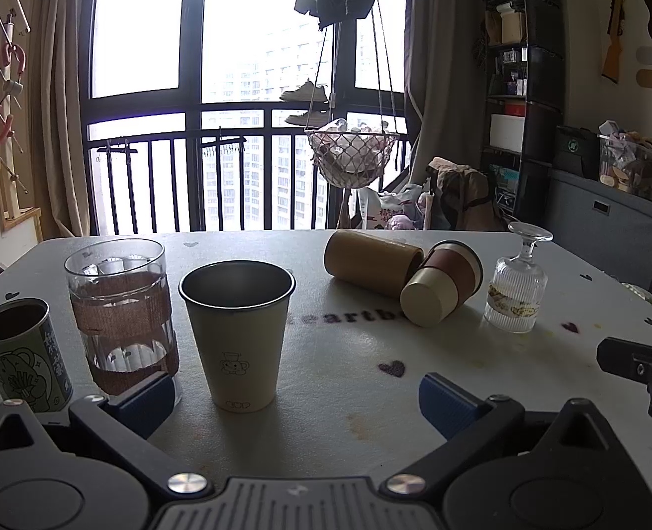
Locate the brown-sleeved paper cup with one point. Answer "None" if you can't see it.
column 441, row 284

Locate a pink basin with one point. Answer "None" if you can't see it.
None

Find a green can. Give the pixel, then the depth in metres. Answer "None" if you can't see it.
column 21, row 353, 0.20 meters

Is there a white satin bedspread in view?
No

